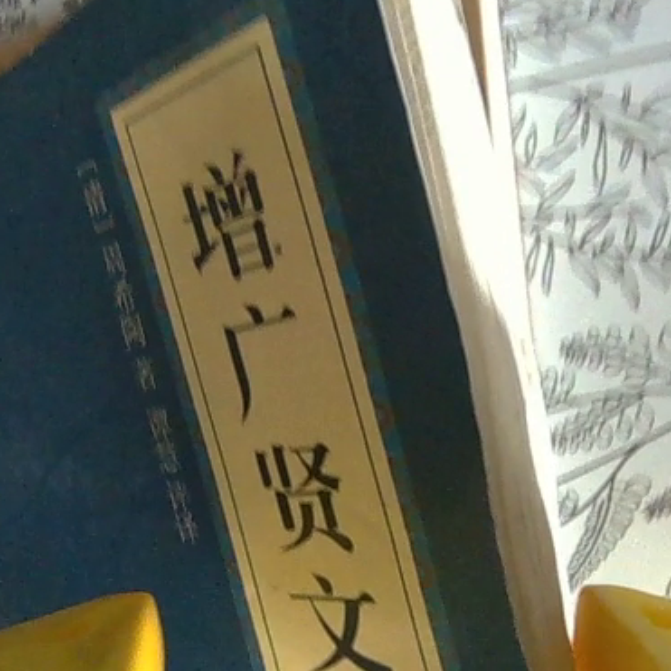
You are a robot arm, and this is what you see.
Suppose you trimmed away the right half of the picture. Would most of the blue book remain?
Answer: yes
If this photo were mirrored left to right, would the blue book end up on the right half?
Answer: yes
